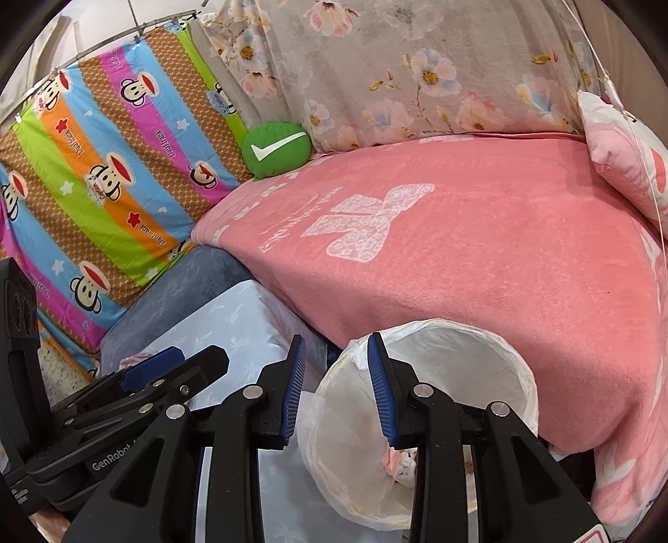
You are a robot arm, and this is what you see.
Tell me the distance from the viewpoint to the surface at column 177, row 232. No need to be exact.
1.02m.
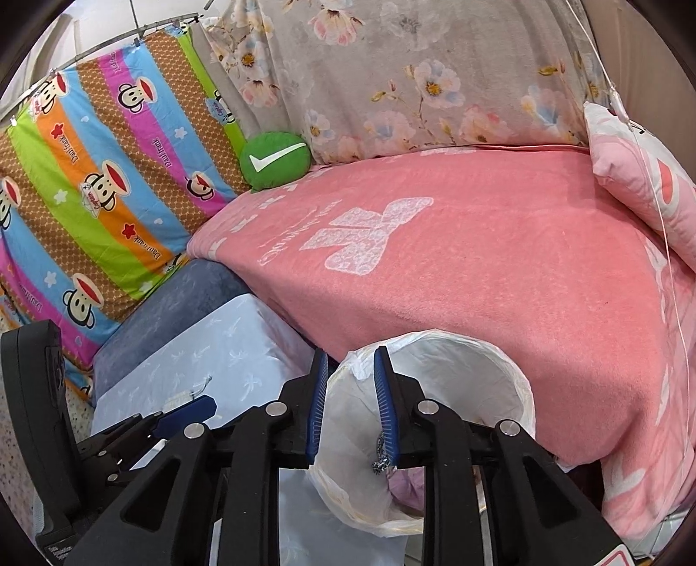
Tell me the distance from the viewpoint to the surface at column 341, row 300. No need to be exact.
0.44m.
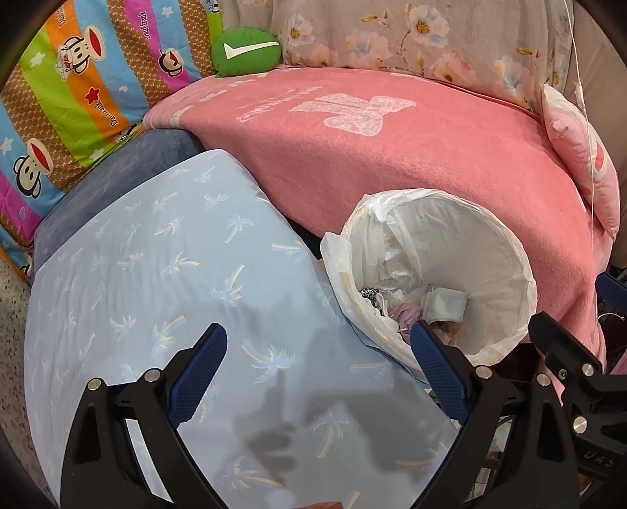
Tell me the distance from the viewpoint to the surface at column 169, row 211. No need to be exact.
0.34m.
